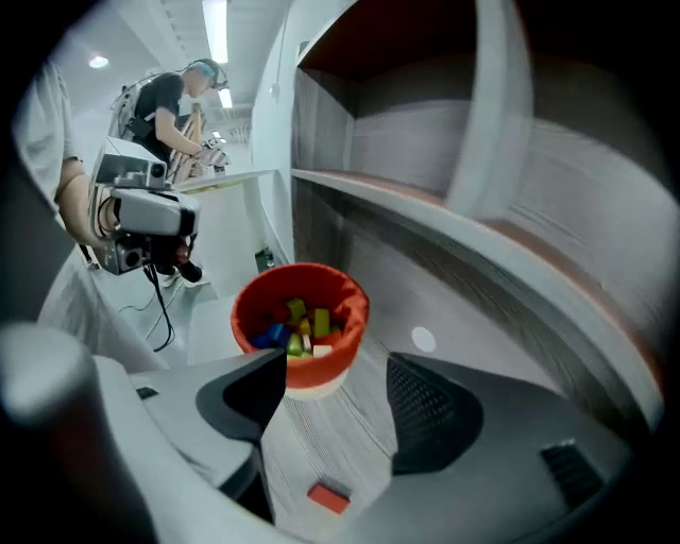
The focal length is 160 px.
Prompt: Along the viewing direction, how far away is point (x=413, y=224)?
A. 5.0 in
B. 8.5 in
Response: B

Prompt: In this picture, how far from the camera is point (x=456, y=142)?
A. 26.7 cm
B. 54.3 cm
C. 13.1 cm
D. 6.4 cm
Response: C

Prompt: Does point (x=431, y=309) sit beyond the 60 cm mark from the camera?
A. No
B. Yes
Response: A

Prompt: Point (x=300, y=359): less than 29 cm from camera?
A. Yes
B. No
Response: A

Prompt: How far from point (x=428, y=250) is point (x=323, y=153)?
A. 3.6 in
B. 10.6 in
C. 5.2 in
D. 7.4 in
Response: B

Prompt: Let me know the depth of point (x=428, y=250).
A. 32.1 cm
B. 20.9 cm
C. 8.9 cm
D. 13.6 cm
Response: B

